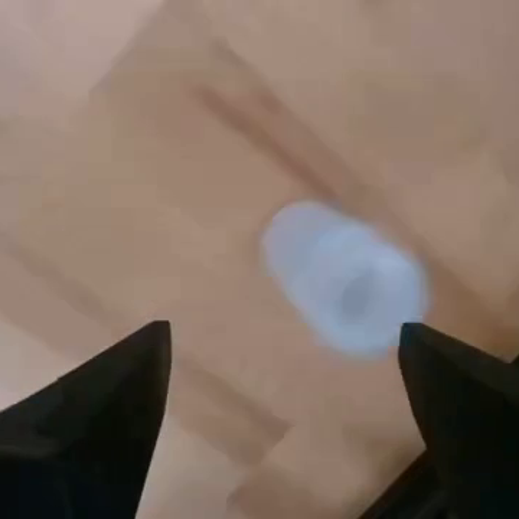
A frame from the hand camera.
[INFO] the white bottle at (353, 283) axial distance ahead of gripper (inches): 3.0
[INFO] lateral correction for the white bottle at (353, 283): right
